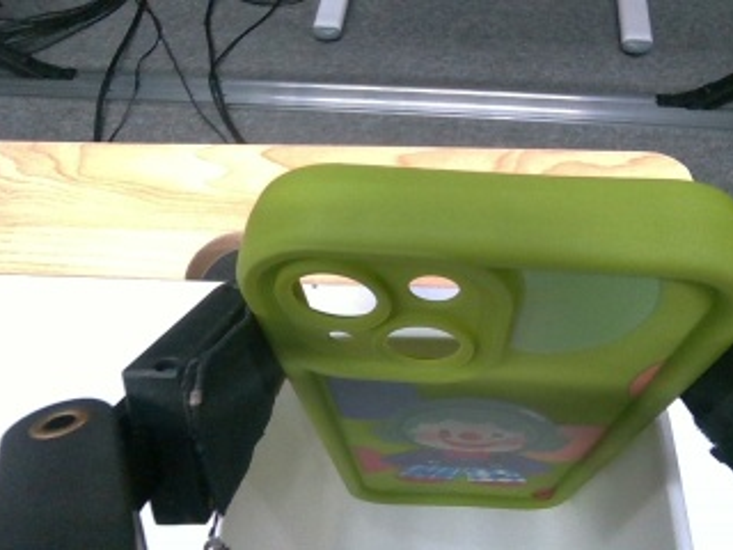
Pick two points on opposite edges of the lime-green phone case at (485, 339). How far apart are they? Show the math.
Real span ≈ 6.9 cm
Opposite edges: (263, 329), (723, 350)
Apparent span = sqrt((723 - 263)^2 + (350 - 329)^2) = 460 px
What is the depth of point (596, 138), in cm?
107.7
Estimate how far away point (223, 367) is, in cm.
7.0
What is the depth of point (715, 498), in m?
0.190
